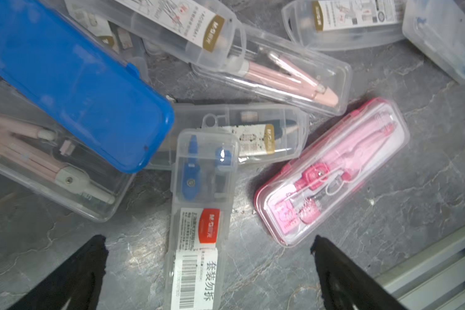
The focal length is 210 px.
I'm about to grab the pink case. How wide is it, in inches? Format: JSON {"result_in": 2.1}
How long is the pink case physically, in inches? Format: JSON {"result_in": 6.2}
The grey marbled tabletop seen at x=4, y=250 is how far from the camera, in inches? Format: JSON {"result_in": 5.5}
